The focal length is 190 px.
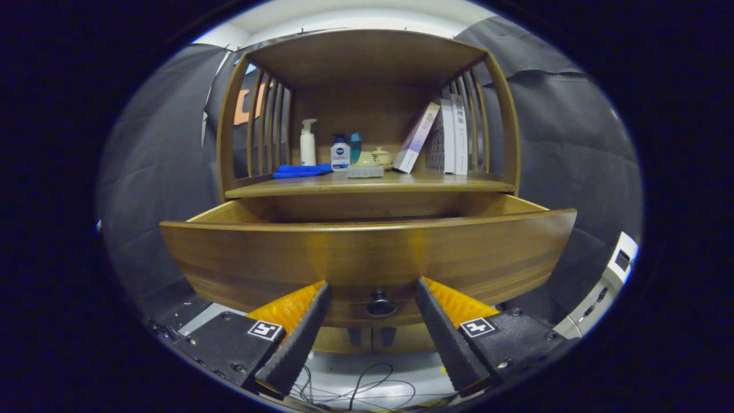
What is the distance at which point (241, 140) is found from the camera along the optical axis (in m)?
0.768

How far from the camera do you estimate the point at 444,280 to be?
0.145 m

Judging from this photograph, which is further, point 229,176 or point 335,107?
point 335,107

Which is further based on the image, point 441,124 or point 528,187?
point 528,187

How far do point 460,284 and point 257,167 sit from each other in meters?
0.489

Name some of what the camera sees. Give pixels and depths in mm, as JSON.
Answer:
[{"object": "blue cloth", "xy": [302, 171], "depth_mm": 450}, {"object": "pale soap-like block", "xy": [365, 170], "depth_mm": 339}, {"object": "white pump bottle", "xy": [307, 144], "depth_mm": 492}, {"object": "wooden drawer", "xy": [367, 252], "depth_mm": 132}, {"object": "small white bottle", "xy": [339, 156], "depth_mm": 549}]

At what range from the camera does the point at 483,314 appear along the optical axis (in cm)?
7.4

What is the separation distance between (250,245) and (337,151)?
1.575 feet

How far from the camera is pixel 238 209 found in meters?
0.263

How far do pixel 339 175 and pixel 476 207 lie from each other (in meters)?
0.319

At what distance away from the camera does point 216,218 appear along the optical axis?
0.201m

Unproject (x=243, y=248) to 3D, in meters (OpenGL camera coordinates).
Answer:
(-0.111, -0.039, -0.128)

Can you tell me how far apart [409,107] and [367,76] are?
7.44 inches

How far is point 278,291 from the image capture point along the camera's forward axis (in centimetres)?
14.3

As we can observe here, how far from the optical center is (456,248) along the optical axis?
0.135 meters

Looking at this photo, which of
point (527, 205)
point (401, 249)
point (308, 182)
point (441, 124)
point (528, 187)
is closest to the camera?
point (401, 249)

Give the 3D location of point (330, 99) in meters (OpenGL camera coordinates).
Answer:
(-0.143, 0.427, -0.508)

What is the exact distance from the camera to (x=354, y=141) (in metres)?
0.531
